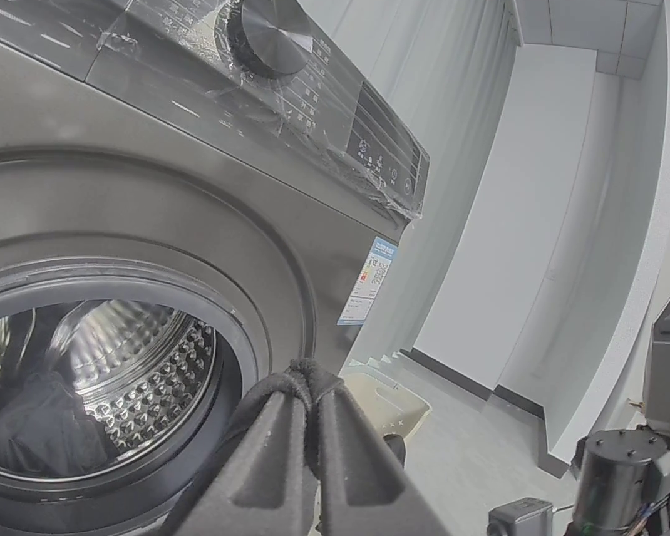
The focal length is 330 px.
Q: Find the distance between pixel 585,90 and the camera.
A: approx. 2.00 meters
Q: depth of pixel 550,282 relative to pixel 448,151, how much more
A: approx. 0.49 meters
Q: Let me know the depth of pixel 72,454.
A: approx. 0.29 meters
Q: Guess how far pixel 450,168 is from the lens.
A: approx. 1.83 meters
Q: For this image, determine the depth of pixel 237,14.
A: approx. 0.14 meters
Q: Pixel 585,90 to pixel 237,14, how far?
A: approx. 3.04 meters
Q: Looking at this photo, what's the depth of pixel 305,101?
A: approx. 0.21 meters
